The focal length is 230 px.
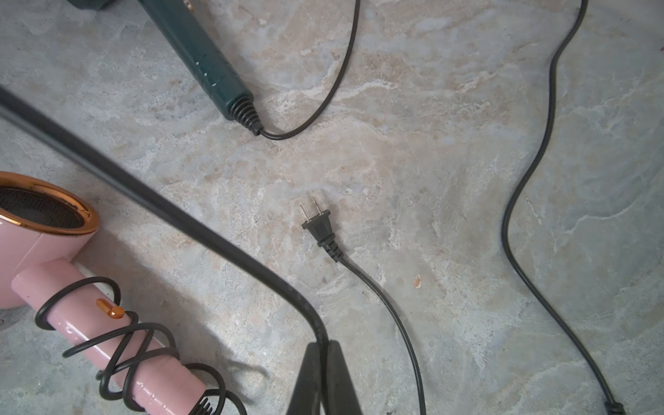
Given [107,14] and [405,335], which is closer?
[405,335]

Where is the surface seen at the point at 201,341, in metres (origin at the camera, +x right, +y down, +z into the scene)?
(-0.114, 0.107, 0.222)

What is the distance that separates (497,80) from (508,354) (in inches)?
9.69

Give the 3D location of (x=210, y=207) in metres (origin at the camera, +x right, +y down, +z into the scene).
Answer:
(-0.110, -0.012, 0.230)

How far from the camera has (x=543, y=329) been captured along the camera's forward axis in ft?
0.706

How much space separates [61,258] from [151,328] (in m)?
0.096

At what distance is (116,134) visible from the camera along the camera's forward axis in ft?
0.779

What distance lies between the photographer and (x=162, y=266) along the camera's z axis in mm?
227

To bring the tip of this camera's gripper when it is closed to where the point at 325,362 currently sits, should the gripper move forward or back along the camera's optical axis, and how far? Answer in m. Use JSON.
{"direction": "back", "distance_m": 0.017}

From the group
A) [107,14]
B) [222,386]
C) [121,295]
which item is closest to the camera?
[222,386]

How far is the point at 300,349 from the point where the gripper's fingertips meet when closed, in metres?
0.140

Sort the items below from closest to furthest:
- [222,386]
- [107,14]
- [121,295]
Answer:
[222,386], [121,295], [107,14]

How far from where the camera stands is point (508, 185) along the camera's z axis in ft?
0.738

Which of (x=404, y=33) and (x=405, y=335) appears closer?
(x=405, y=335)

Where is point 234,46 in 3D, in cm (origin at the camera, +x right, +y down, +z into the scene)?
(-9.0, -16.8, 24.1)

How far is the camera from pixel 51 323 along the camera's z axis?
0.180 metres

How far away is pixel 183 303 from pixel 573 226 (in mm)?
379

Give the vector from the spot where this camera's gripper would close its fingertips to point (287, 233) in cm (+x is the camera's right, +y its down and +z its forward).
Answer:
(-3.4, -3.8, 13.1)

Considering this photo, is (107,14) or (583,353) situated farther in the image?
(107,14)

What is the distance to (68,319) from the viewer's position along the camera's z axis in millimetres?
179

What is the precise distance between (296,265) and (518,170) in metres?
0.232

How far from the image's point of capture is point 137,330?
0.616 ft

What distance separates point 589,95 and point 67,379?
0.570 meters

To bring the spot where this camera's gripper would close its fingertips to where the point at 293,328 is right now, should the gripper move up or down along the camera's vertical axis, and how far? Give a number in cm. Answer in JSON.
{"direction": "down", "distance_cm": 4.5}

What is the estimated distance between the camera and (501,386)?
21.2 centimetres

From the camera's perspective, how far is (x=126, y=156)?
0.773 ft

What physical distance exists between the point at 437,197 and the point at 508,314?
0.120 meters
